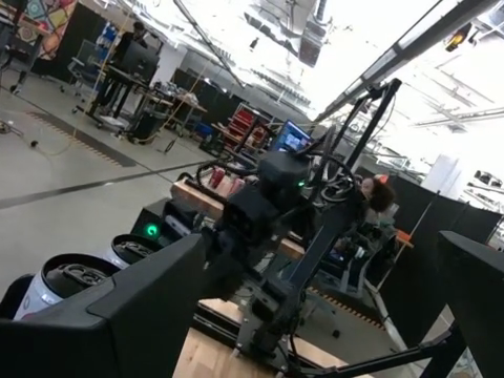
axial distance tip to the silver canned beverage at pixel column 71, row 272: 8.6 cm
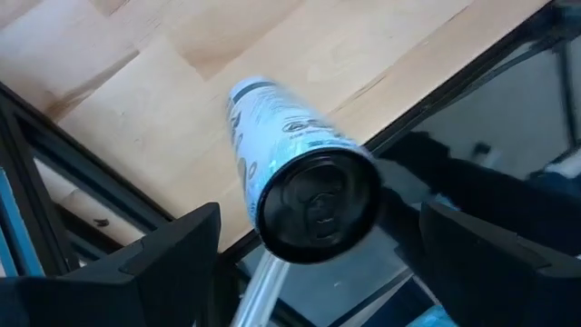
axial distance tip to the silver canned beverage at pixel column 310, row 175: 1.0 cm
